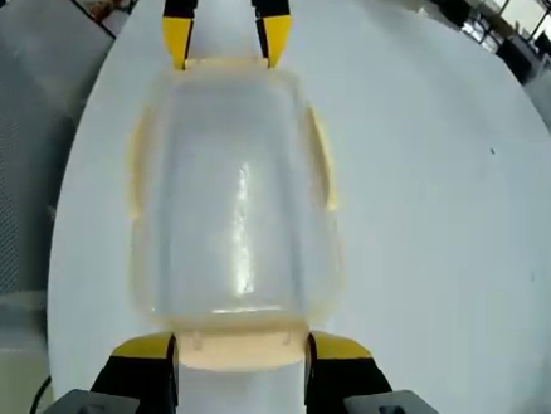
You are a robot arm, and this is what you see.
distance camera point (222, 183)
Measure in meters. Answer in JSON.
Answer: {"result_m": 0.202}
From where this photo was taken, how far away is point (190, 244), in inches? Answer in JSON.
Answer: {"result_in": 7.0}
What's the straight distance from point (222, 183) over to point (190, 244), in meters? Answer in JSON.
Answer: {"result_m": 0.054}
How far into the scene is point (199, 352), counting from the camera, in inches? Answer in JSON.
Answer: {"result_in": 4.3}
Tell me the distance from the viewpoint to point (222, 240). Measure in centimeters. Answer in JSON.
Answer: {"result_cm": 18.3}
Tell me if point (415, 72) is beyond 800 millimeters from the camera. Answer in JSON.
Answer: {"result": false}
